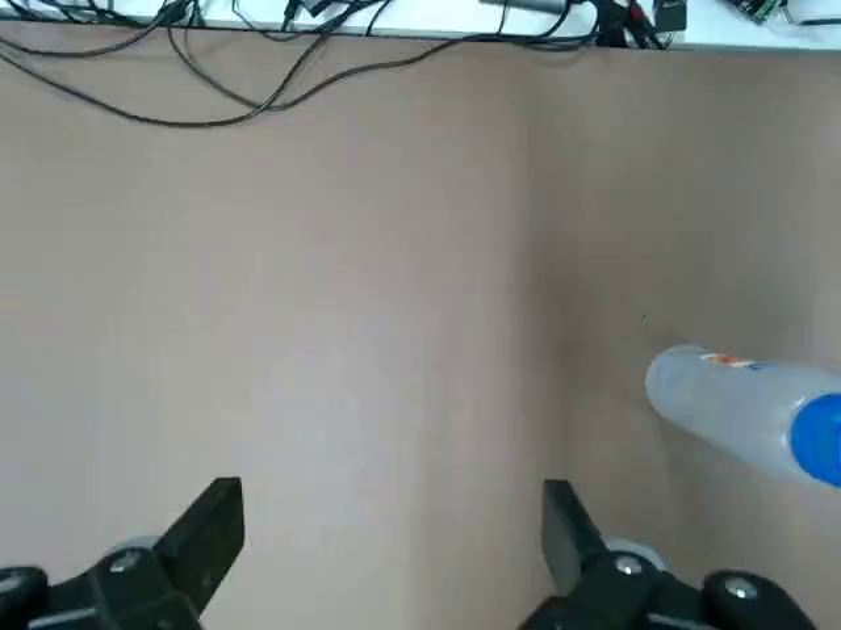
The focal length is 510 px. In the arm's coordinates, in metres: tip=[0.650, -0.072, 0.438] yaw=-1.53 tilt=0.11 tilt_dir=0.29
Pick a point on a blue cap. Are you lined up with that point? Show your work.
Blue cap: pixel (816, 429)
Spot straight below the gripper: (432, 359)
Error right in the picture ≈ 0.272 m
Error up in the picture ≈ -0.028 m
Picture right, in the arm's axes = (cos(yaw), sin(yaw)) = (cos(-1.53), sin(-1.53)) = (0.041, -0.999)
Picture up, in the arm's axes = (-sin(yaw), cos(yaw)) = (0.999, 0.041)
Move = error right * picture right + error up * picture up = 0.272 * (0.041, -0.999) + (-0.028) * (0.999, 0.041) = (-0.017, -0.273) m
Goal = tip + move = (0.650, -0.072) + (-0.017, -0.273) = (0.633, -0.345) m
Distance to move = sqrt((-0.017)^2 + (-0.273)^2) = 0.274 m
Lined up (within 0.02 m)? 0.274 >= 0.02, so no
